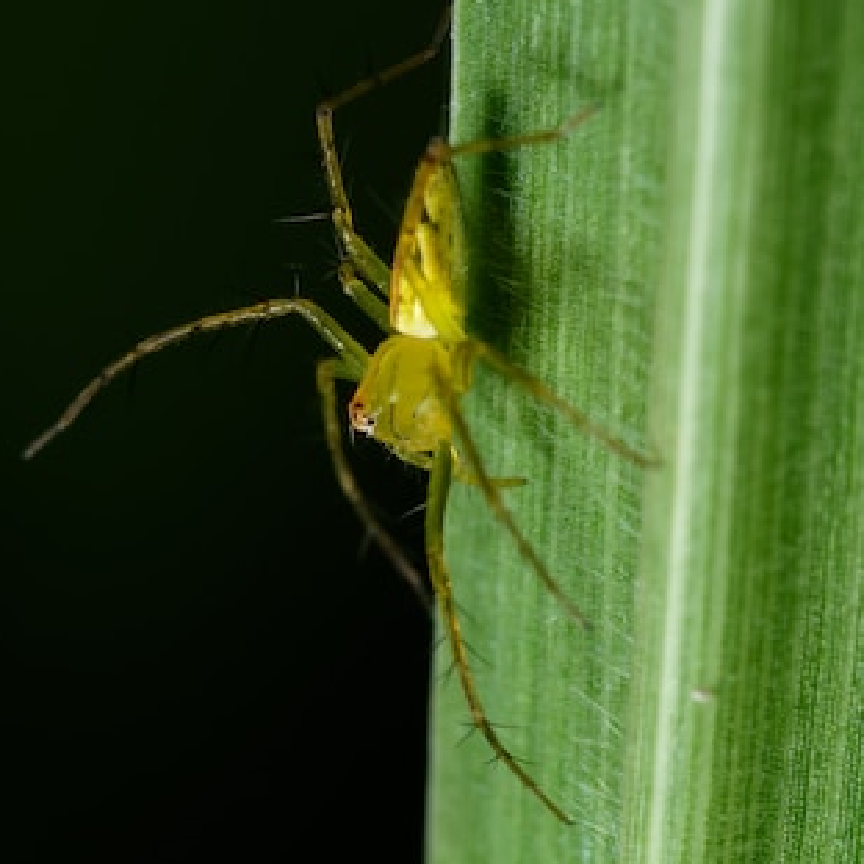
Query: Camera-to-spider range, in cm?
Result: 7.4 centimeters
